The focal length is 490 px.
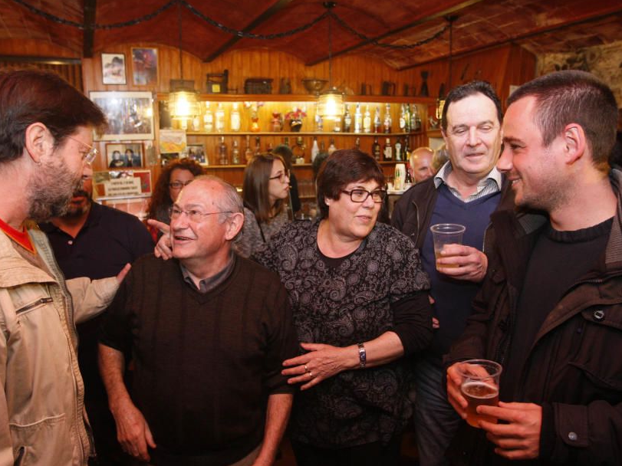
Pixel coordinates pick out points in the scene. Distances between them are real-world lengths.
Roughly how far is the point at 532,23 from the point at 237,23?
372 centimetres

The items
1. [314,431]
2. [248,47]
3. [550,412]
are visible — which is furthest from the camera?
[248,47]

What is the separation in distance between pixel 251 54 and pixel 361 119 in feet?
7.14

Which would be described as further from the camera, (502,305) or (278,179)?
(278,179)

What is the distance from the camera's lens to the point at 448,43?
7.36 meters

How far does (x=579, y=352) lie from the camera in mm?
1336

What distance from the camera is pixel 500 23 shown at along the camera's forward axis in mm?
6270

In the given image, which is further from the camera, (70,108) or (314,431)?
(314,431)

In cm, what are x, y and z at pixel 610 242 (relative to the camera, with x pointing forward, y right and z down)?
(133, 82, 3)

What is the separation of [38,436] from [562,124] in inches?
68.4

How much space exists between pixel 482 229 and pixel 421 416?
926 mm

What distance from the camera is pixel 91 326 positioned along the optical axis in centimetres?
242

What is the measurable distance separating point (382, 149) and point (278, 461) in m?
6.42

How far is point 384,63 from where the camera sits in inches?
347

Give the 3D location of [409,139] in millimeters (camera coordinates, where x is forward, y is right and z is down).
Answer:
(9069, 1840, -1733)

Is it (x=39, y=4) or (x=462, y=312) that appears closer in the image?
(x=462, y=312)

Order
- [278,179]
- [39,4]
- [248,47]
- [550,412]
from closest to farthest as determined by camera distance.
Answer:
[550,412] → [278,179] → [39,4] → [248,47]

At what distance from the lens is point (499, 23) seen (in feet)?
20.6

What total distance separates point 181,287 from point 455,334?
1215mm

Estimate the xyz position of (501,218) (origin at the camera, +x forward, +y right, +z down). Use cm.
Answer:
(179, 70, -5)

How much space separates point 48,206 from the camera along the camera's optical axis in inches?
57.5

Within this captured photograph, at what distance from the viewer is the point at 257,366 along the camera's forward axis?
188 centimetres

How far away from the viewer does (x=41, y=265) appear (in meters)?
1.61
